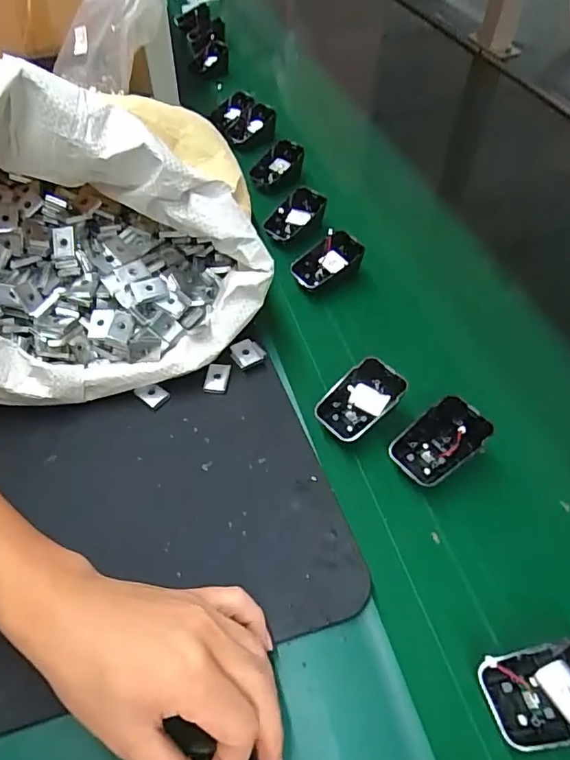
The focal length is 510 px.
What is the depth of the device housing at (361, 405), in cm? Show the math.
Endpoints: (392, 368), (328, 431)
Actual size ≈ 7.2 cm
Size in the image = √((392 - 328)² + (431 - 368)²) = 90 px
Distance from the camera = focal length · actual size / size in the image = 510 · 7.2 / 90 = 40.8 cm
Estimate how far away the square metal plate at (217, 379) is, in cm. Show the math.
Endpoints: (220, 364), (213, 393)
Actual size ≈ 2.7 cm
Size in the image = √((220 - 213)² + (393 - 364)²) = 30 px
Distance from the camera = focal length · actual size / size in the image = 510 · 2.7 / 30 = 45.9 cm
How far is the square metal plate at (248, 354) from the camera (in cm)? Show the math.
Endpoints: (233, 360), (260, 346)
Actual size ≈ 2.8 cm
Size in the image = √((260 - 233)² + (360 - 346)²) = 30 px
Distance from the camera = focal length · actual size / size in the image = 510 · 2.8 / 30 = 47.6 cm
